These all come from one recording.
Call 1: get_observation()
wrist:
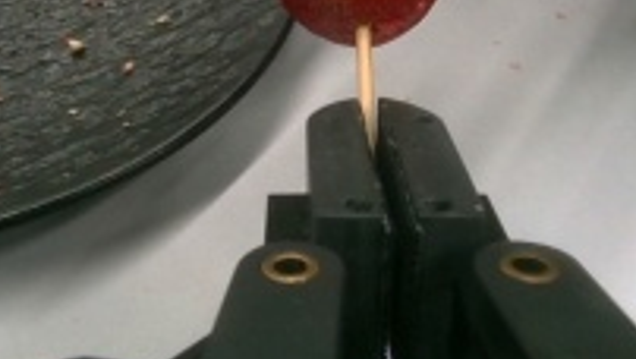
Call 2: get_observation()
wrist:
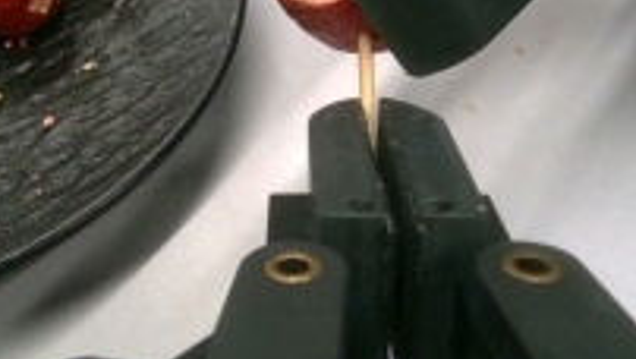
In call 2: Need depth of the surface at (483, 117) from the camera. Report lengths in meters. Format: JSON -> {"estimate_m": 0.199}
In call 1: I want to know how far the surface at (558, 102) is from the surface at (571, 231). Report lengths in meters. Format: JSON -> {"estimate_m": 0.045}
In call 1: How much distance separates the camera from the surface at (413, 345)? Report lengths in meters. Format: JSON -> {"estimate_m": 0.080}
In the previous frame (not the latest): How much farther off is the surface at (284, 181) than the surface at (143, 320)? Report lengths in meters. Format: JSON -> {"estimate_m": 0.025}
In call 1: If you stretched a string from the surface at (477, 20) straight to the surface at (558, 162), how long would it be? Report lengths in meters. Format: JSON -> {"estimate_m": 0.059}
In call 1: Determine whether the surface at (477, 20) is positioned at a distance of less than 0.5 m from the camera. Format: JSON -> {"estimate": true}
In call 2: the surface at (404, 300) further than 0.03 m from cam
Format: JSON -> {"estimate": true}
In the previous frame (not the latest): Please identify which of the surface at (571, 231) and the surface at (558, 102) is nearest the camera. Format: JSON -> {"estimate": "surface at (571, 231)"}
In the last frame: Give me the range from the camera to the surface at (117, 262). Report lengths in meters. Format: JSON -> {"estimate_m": 0.160}
